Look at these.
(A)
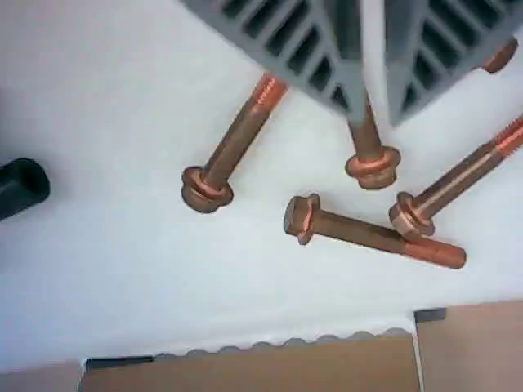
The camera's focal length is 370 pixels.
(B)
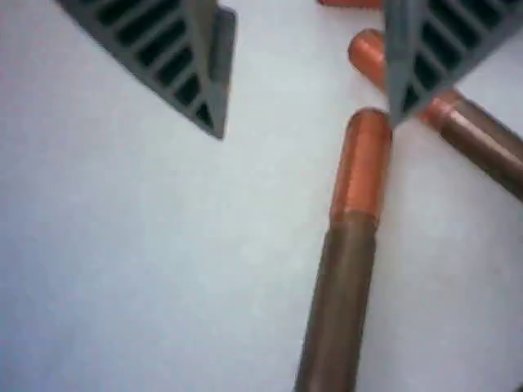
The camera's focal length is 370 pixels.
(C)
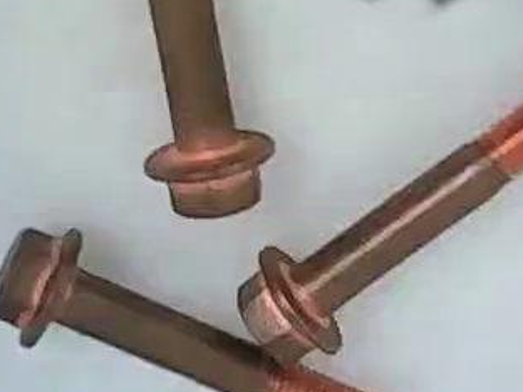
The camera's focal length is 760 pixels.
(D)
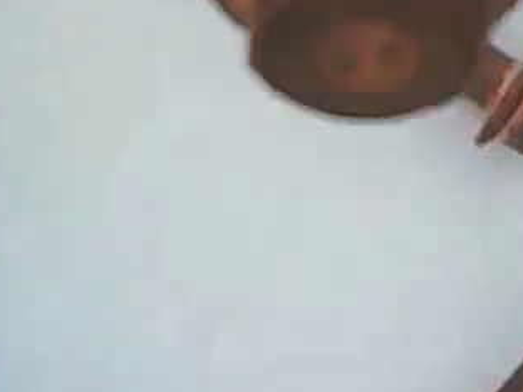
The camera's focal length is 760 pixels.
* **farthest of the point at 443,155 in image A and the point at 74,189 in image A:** The point at 74,189 in image A
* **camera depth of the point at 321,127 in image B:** 0.040 m
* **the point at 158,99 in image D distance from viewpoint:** 0.162 m
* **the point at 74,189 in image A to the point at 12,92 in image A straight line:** 0.048 m
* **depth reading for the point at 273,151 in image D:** 0.167 m
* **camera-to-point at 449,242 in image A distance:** 0.172 m
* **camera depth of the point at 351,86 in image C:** 0.139 m
